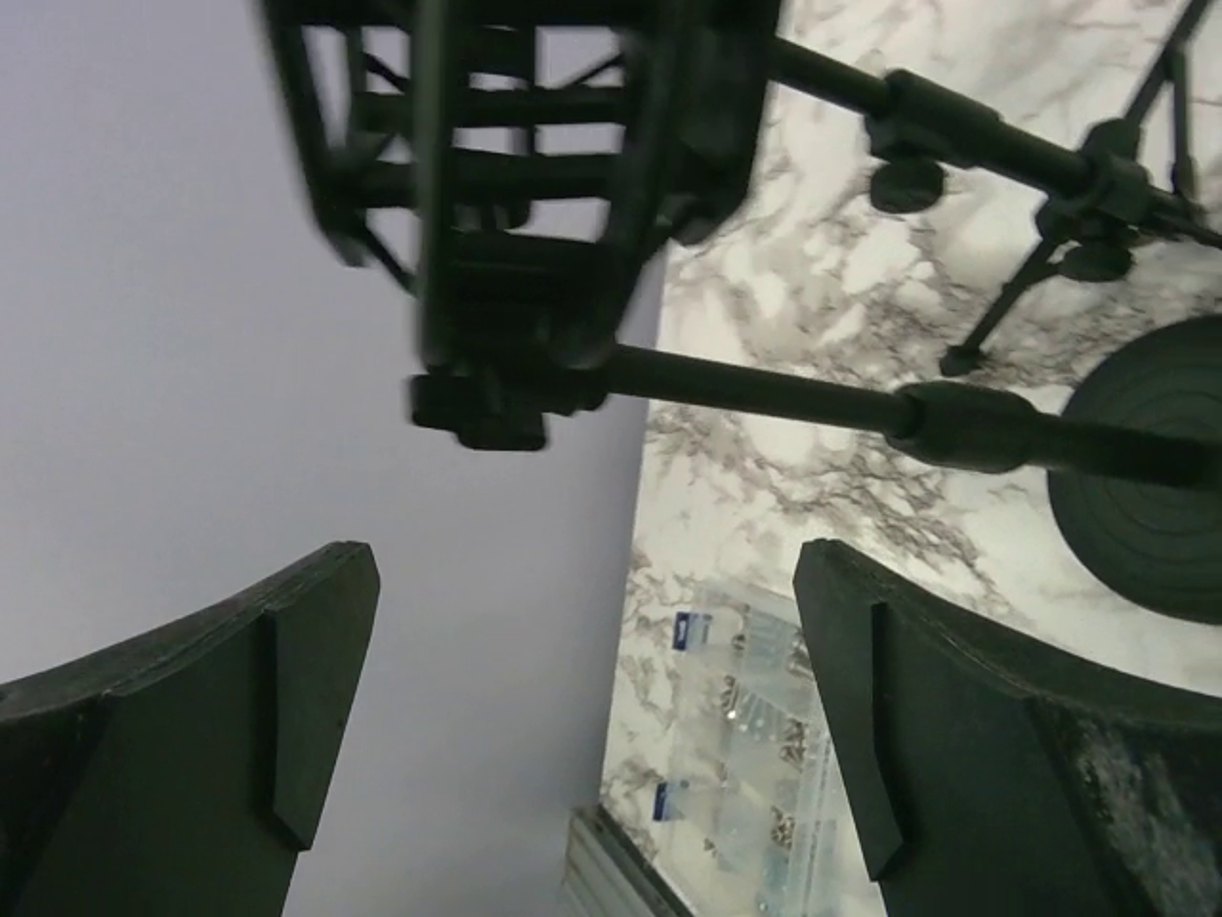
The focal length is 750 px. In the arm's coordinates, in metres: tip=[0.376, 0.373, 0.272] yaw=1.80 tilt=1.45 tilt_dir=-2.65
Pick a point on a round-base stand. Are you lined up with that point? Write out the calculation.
Round-base stand: pixel (1148, 539)
Going straight down, the gripper lands: right of the picture
Error right in the picture: about -0.018 m
Error up in the picture: about 0.038 m
Picture right, in the arm's axes = (cos(yaw), sin(yaw)) = (cos(1.80), sin(1.80)) = (-0.227, 0.974)
Picture up, in the arm's axes = (-sin(yaw), cos(yaw)) = (-0.974, -0.227)
Move = error right * picture right + error up * picture up = -0.018 * (-0.227, 0.974) + 0.038 * (-0.974, -0.227) = (-0.033, -0.026) m
Target = tip + move = (0.376, 0.373) + (-0.033, -0.026) = (0.343, 0.347) m
Length of the move = sqrt((-0.033)^2 + (-0.026)^2) = 0.042 m
Lined up (within 0.02 m)? 0.042 >= 0.02, so no
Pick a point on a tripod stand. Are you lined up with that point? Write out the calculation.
Tripod stand: pixel (520, 310)
Going straight down, the gripper lands: right of the picture
Error right in the picture: about 0.047 m, ignoring height (the point only appears left of the landing spot because of the viewpoint)
Error up in the picture: about 0.021 m
Picture right, in the arm's axes = (cos(yaw), sin(yaw)) = (cos(1.80), sin(1.80)) = (-0.227, 0.974)
Picture up, in the arm's axes = (-sin(yaw), cos(yaw)) = (-0.974, -0.227)
Move = error right * picture right + error up * picture up = 0.047 * (-0.227, 0.974) + 0.021 * (-0.974, -0.227) = (-0.031, 0.041) m
Target = tip + move = (0.376, 0.373) + (-0.031, 0.041) = (0.345, 0.414) m
Length of the move = sqrt((-0.031)^2 + 0.041^2) = 0.051 m
Lined up (within 0.02 m)? 0.051 >= 0.02, so no
